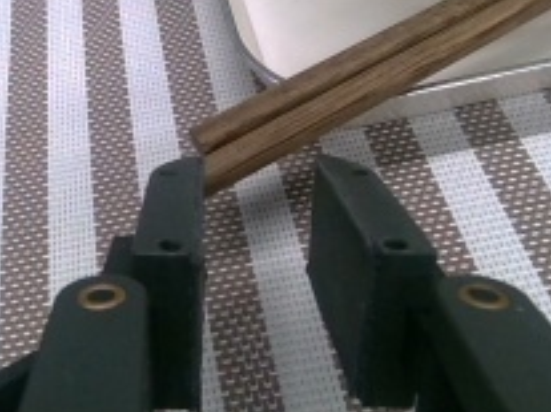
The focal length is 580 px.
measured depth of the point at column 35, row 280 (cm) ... 12.5
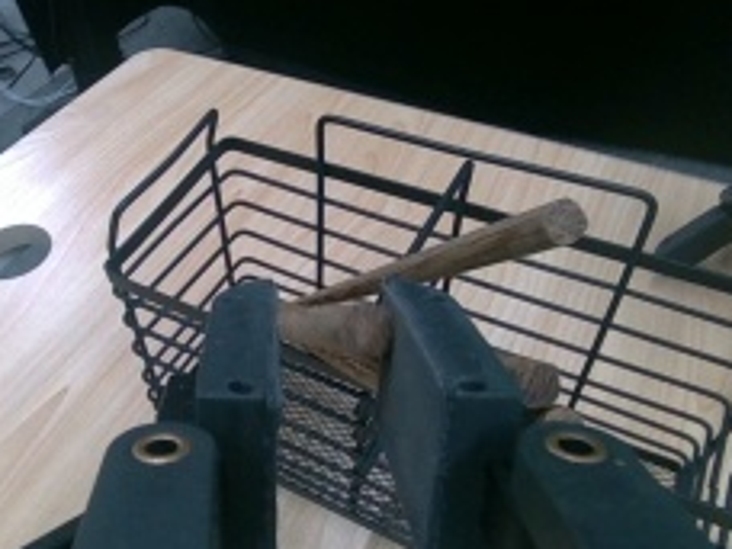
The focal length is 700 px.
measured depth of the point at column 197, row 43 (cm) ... 164.7
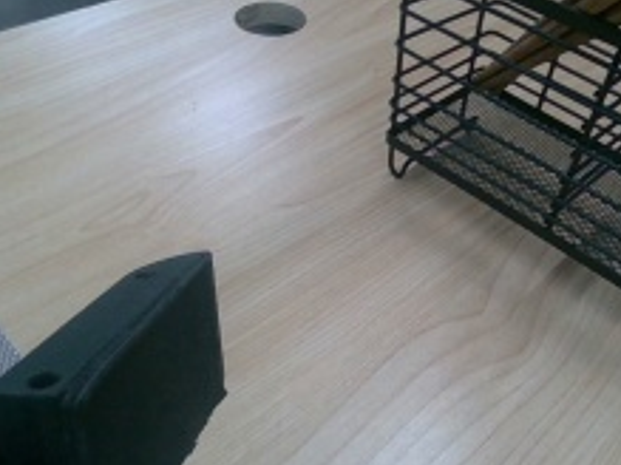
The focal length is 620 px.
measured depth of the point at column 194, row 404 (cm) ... 8.8
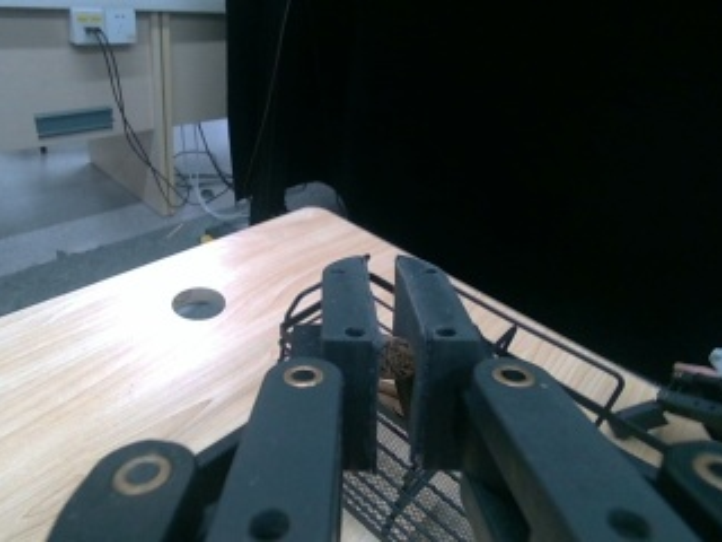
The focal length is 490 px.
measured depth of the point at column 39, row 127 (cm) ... 126.1
